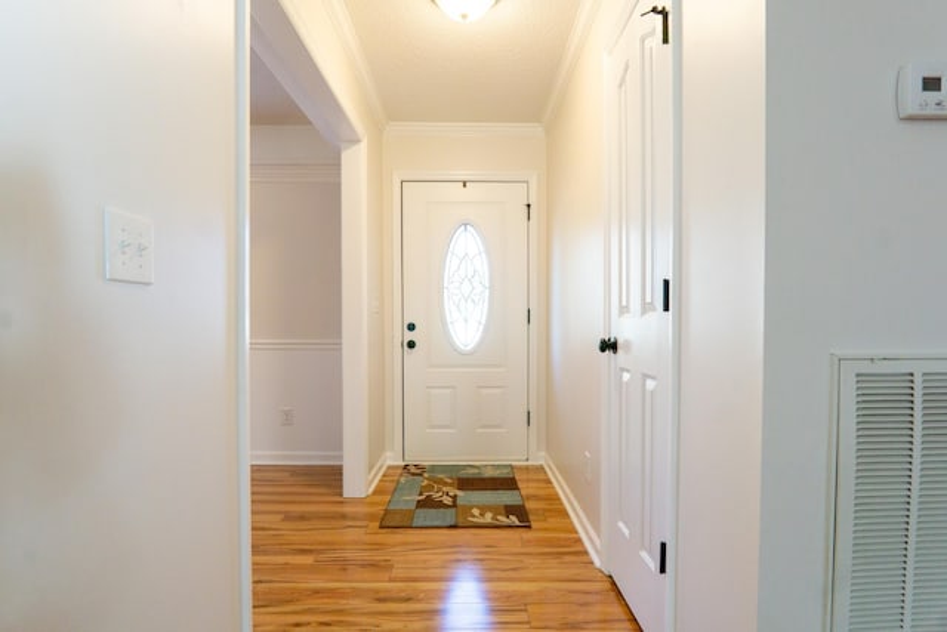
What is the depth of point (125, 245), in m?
0.908
